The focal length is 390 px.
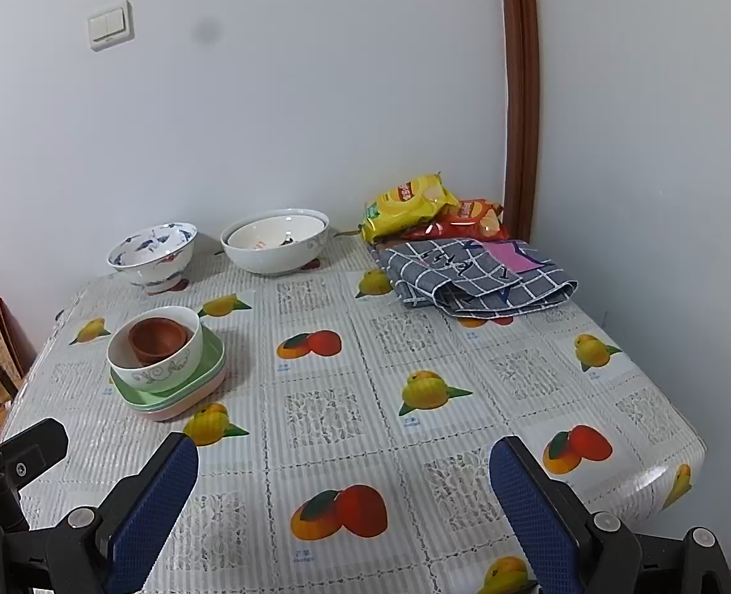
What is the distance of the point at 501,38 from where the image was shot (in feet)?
2.189

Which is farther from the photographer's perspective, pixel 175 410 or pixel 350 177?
pixel 350 177

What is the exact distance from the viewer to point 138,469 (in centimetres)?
32.0

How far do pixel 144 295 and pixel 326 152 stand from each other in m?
0.437

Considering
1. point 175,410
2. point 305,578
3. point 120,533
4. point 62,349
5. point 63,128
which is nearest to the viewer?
point 120,533

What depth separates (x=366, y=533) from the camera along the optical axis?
277 millimetres

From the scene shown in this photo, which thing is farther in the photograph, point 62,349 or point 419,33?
point 419,33

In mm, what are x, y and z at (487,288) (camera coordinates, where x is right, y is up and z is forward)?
(175, 14, 543)

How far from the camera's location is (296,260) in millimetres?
625

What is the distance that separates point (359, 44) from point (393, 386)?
0.621 meters

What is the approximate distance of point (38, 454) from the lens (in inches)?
3.99

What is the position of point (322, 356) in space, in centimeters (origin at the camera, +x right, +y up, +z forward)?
(-5.3, -7.2, 47.3)

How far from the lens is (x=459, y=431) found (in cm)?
36.5

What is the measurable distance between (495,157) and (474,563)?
794mm

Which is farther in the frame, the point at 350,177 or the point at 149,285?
the point at 350,177

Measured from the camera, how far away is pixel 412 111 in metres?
0.722

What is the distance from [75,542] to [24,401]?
560 millimetres

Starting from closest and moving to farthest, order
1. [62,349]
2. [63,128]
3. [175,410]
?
[175,410] < [62,349] < [63,128]

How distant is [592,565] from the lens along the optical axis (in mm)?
57

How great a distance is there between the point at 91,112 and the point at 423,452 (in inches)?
31.66

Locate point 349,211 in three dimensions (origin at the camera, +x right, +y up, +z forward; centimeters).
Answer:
(-3.3, 17.8, 79.7)

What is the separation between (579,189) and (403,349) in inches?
19.34

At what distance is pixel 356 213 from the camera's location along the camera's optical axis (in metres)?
0.802
